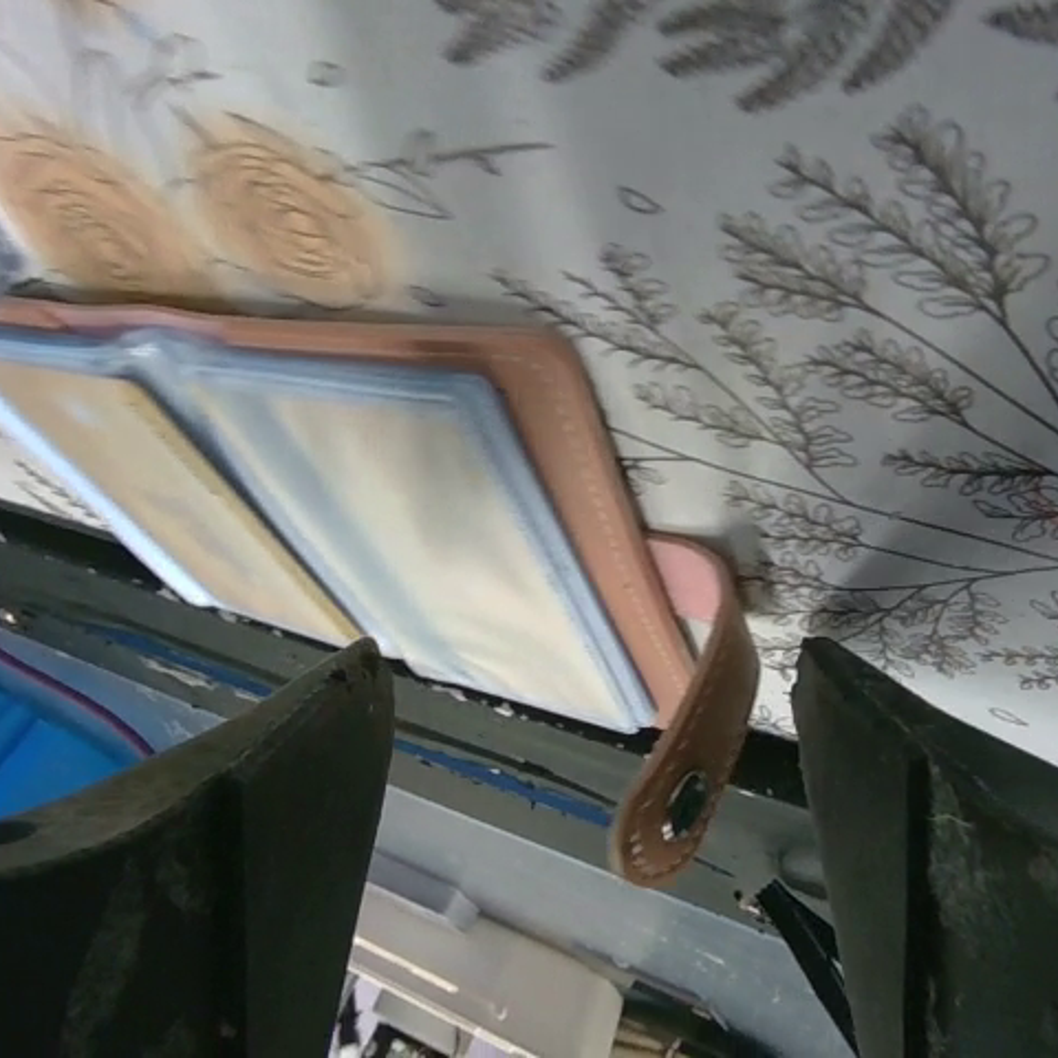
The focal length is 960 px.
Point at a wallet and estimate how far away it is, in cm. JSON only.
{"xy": [411, 446], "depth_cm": 14.2}
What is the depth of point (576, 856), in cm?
34.2
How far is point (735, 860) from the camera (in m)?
0.262
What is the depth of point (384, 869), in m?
0.588
